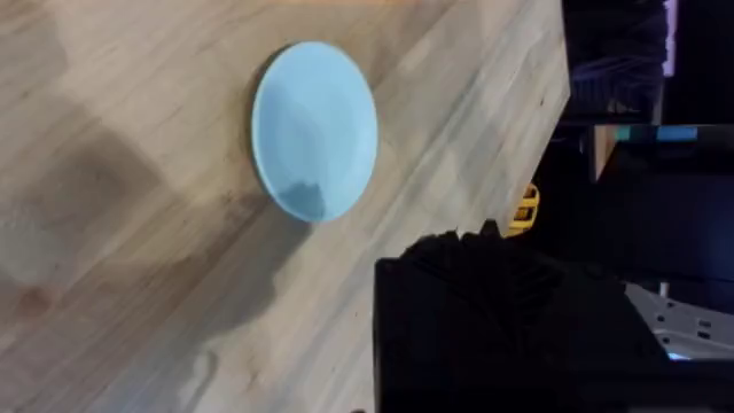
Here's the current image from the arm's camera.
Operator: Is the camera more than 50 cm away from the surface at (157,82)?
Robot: No.
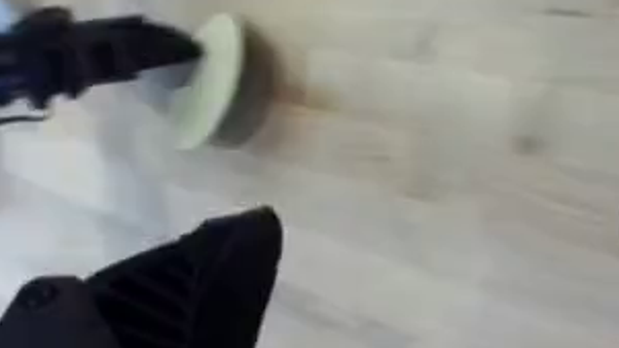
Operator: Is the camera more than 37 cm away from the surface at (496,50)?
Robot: Yes.
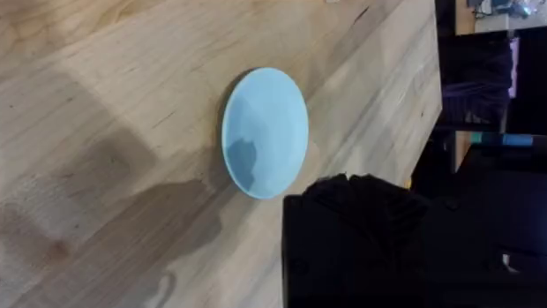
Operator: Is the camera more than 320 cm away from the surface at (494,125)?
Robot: No.
